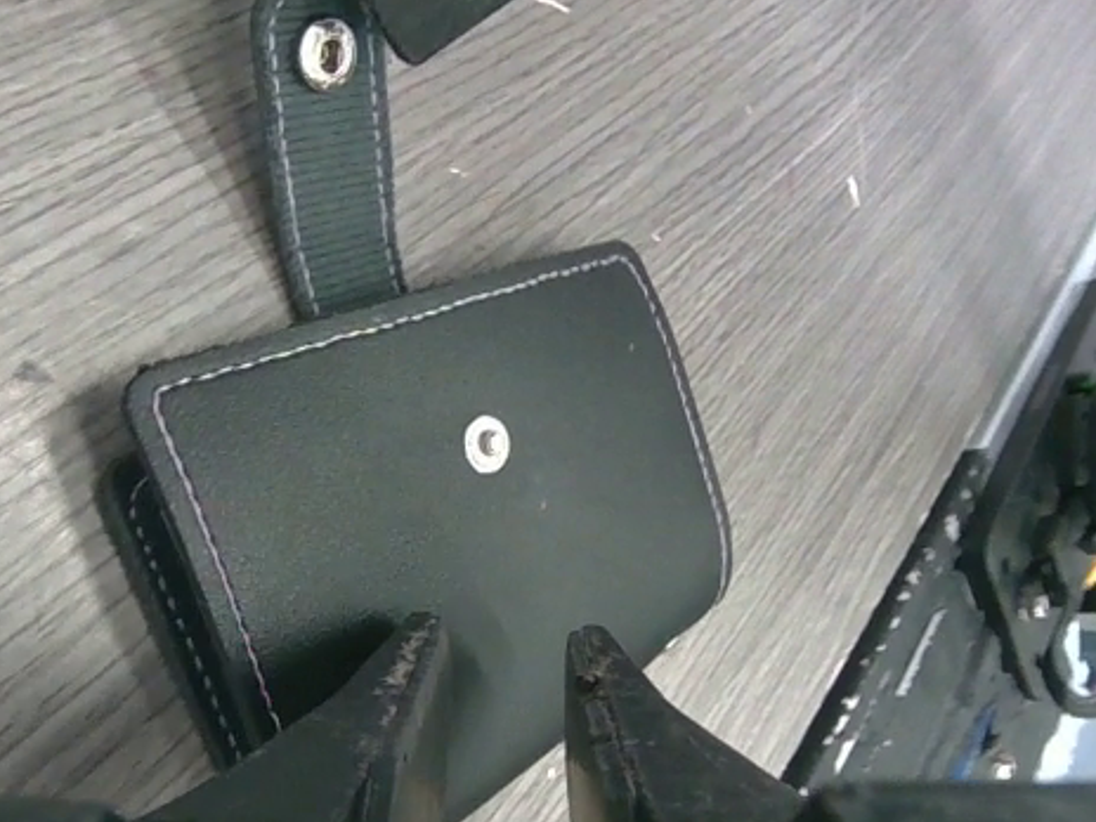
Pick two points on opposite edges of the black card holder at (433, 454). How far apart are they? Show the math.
Actual size ≈ 7.7 cm
Edge pixels: (361, 312), (495, 790)
Size in the image = sqrt((495 - 361)^2 + (790 - 312)^2) = 496 px
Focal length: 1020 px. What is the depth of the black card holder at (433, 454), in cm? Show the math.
Distance = focal length * actual size / size in the image = 1020 * 7.7 / 496 = 15.8 cm
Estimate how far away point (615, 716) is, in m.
0.104
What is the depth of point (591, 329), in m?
0.180
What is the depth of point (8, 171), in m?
0.128
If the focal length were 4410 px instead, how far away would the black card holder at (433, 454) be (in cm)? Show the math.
Distance = focal length * actual size / size in the image = 4410 * 7.7 / 496 = 68.5 cm
